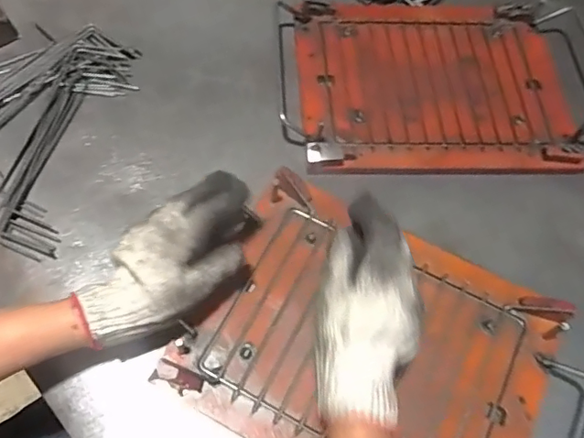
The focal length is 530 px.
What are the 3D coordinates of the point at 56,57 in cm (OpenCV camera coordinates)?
(-27.1, -18.5, 60.2)

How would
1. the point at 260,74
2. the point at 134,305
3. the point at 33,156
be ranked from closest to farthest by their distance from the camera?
the point at 134,305, the point at 33,156, the point at 260,74

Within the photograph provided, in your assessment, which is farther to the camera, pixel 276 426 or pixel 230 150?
pixel 230 150

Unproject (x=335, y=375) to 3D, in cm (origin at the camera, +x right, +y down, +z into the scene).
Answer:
(2.9, 10.6, 35.9)

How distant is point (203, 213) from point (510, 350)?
0.302 m

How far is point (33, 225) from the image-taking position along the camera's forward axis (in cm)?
51.3

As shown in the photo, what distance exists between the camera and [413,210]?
1.868 ft

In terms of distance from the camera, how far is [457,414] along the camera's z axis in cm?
46.3

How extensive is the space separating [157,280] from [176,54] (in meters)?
0.337

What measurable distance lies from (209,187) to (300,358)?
0.559 ft

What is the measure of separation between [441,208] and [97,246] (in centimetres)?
35.8

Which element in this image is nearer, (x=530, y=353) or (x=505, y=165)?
(x=530, y=353)

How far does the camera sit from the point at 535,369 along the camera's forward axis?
19.13 inches

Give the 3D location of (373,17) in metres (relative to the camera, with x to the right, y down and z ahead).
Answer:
(0.100, -0.249, 0.689)

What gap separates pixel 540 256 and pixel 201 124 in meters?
0.386

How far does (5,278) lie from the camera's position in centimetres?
49.2

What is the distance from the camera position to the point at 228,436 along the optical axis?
1.565ft

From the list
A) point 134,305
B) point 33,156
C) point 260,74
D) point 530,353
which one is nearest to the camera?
point 134,305

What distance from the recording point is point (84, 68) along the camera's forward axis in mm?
606

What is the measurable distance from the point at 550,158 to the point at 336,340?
0.369 metres

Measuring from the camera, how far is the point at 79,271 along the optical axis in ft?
1.648

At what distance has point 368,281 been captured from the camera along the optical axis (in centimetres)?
37.0

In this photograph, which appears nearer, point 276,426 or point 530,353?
point 276,426
